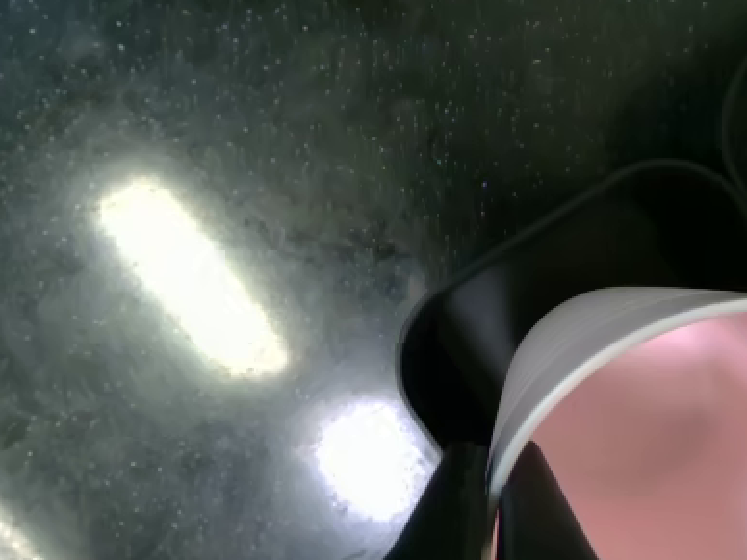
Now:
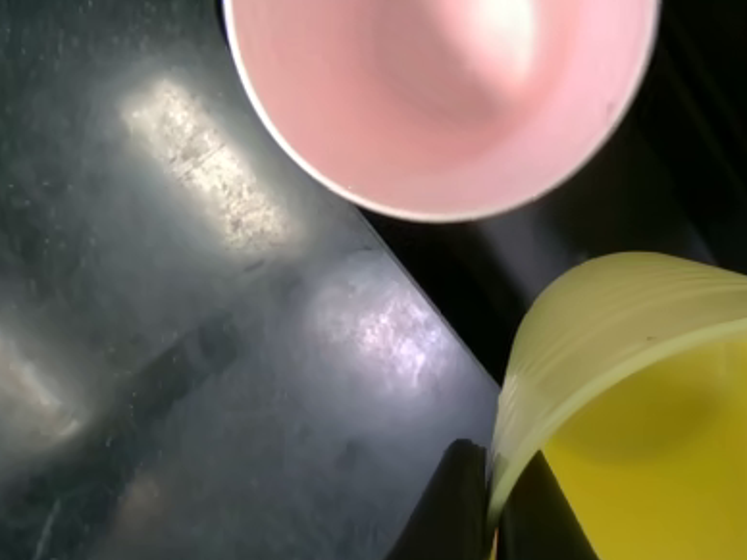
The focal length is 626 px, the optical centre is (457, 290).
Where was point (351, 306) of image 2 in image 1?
out of view
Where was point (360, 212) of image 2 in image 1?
hidden
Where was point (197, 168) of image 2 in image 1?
[317, 456]
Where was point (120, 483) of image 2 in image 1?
out of view
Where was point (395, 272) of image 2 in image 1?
out of view
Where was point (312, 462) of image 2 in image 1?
out of view
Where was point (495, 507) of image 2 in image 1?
on the gripper
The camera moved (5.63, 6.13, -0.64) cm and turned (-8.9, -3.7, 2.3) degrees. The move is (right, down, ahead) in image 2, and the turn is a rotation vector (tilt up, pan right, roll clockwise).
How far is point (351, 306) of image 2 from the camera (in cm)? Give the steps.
Same point in image 1: out of view, so can't triangulate
Depth ≈ 21.7 cm
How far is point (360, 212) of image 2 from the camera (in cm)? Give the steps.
Same point in image 1: hidden, so can't triangulate
Depth ≈ 20.8 cm
